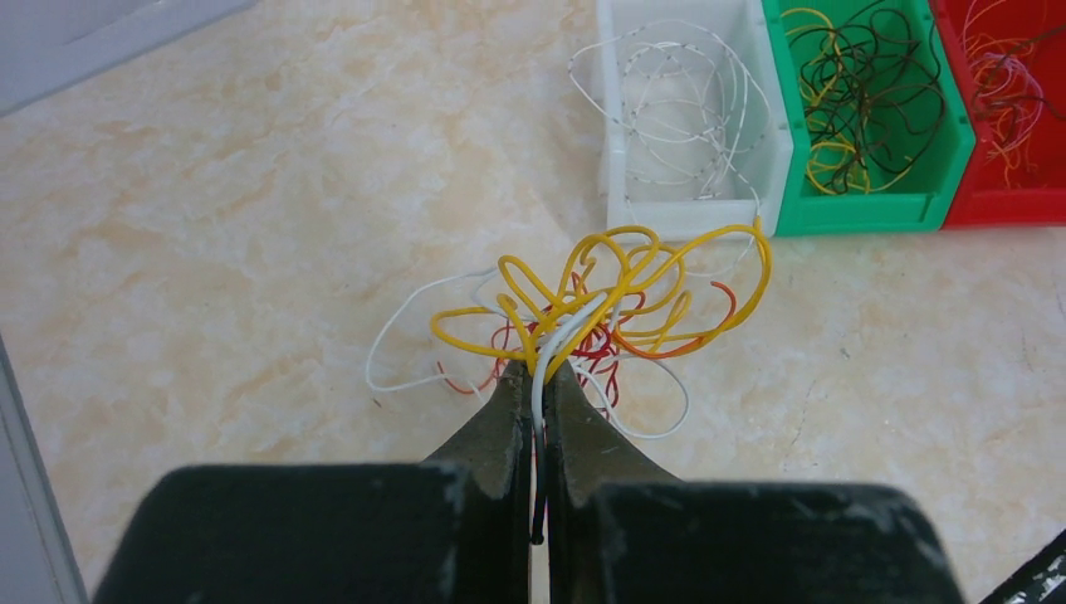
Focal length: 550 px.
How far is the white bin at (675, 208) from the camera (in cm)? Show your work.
Physical span ≈ 12.1 cm
Edge pixels: (605, 120), (786, 120)
Span in the image = 786 - 605 = 181 px
Depth = focal length × physical span / span in the image = 550 × 12.1 / 181 = 36.8 cm
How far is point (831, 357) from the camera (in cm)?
38.7
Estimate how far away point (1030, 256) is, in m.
0.41
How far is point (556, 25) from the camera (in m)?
0.48
